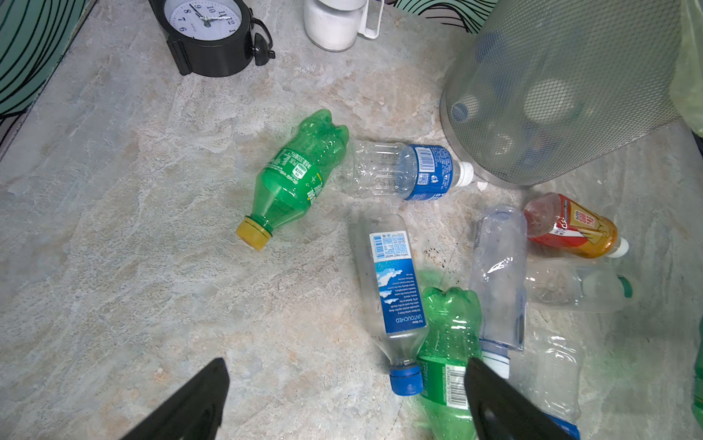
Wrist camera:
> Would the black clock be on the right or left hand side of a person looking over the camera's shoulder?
left
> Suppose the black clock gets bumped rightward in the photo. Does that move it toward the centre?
yes
